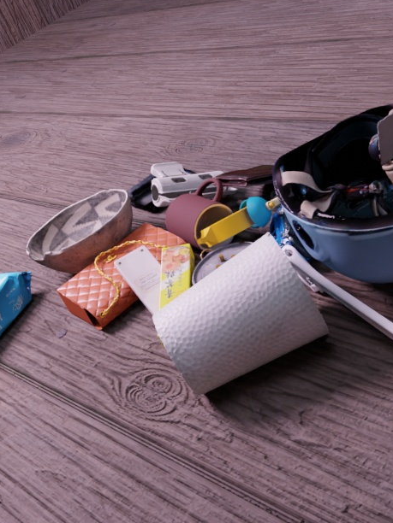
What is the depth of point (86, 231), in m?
1.199
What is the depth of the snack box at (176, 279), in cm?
101.7
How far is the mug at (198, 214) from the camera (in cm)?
115.5
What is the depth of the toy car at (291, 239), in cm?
105.1
